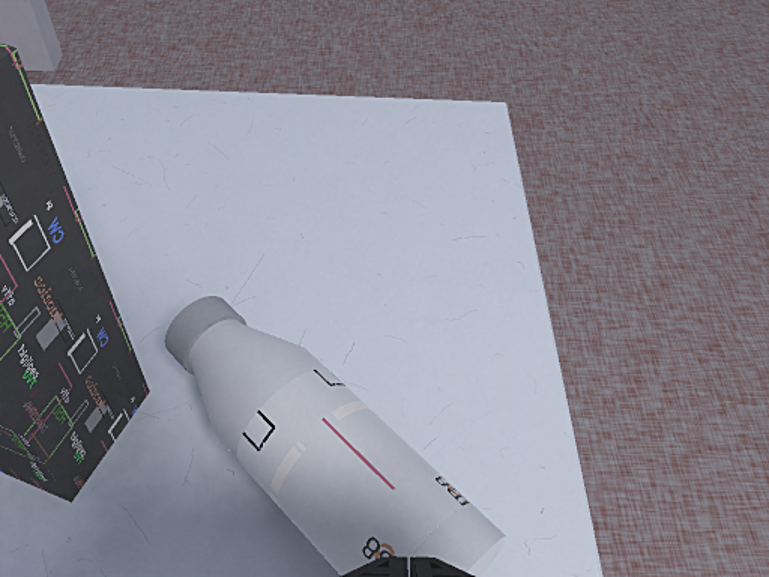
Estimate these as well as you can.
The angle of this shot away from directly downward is 40°.
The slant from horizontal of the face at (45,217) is 90°.
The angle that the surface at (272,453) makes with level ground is 48°.
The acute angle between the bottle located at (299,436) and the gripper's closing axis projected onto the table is 44°.
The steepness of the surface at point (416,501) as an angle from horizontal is 9°.
